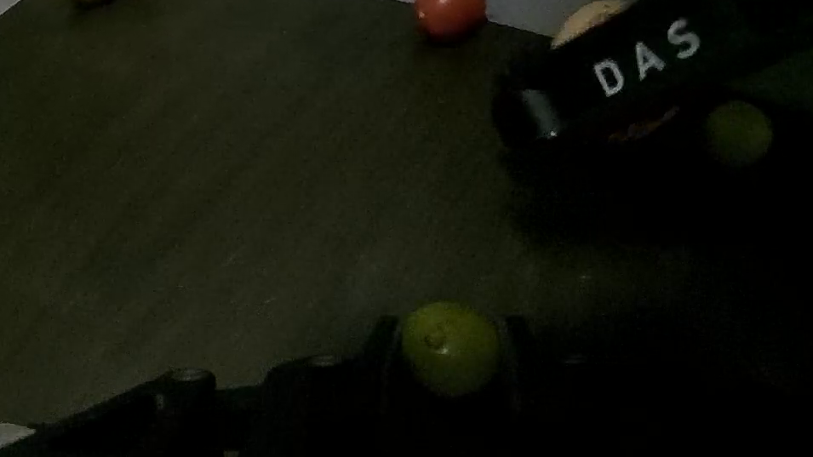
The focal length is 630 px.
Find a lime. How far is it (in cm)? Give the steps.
Position in the image: (449, 348)
Opposite edges: (439, 301), (466, 395)
Apparent span = √((466 - 439)² + (395 - 301)²) = 98 px
Actual span ≈ 2.3 cm
Distance = focal length × actual span / apparent span = 630 × 2.3 / 98 = 14.8 cm
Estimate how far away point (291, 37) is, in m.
0.275
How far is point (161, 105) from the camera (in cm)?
24.4
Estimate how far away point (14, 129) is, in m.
0.236
